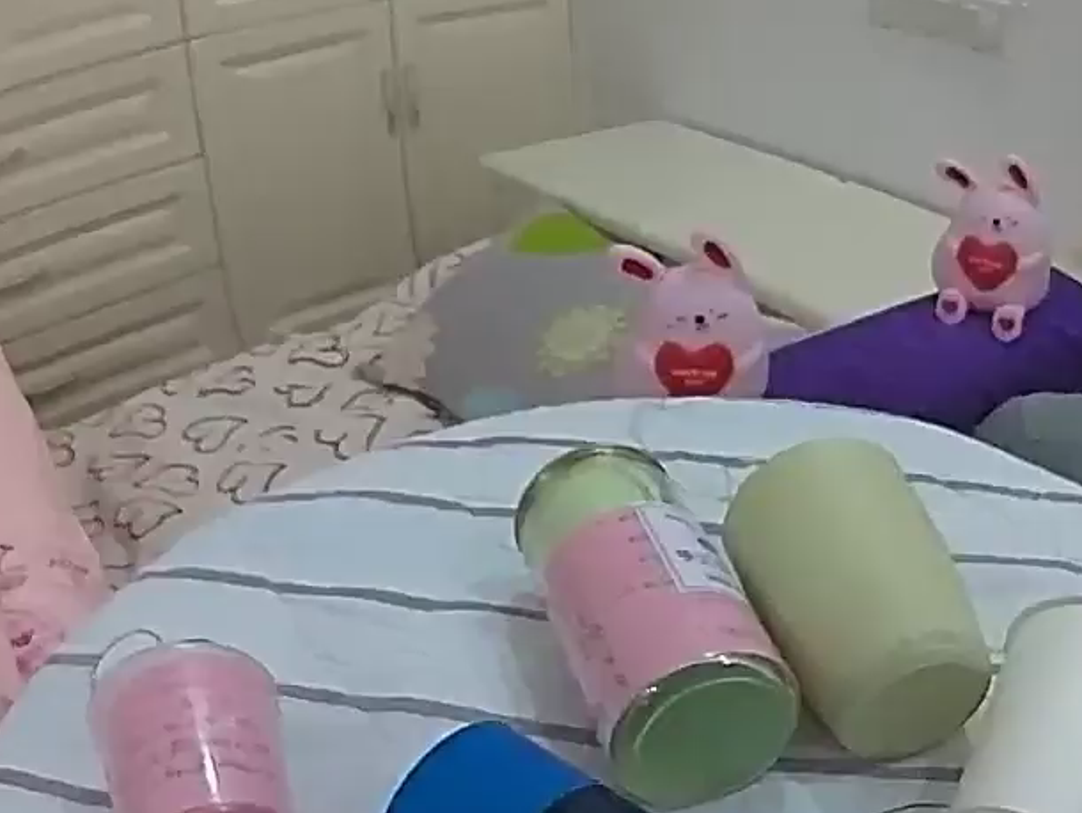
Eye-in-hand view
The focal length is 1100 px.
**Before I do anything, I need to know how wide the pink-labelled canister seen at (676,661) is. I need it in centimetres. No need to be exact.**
I'd estimate 6 centimetres.

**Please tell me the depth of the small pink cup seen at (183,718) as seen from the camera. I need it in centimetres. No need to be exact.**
Around 32 centimetres.

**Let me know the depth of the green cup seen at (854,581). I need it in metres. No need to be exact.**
I'd estimate 0.37 metres.

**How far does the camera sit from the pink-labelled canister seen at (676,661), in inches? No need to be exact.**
Somewhere near 13 inches.

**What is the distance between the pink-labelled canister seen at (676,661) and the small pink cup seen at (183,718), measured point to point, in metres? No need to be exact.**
Somewhere around 0.16 metres.

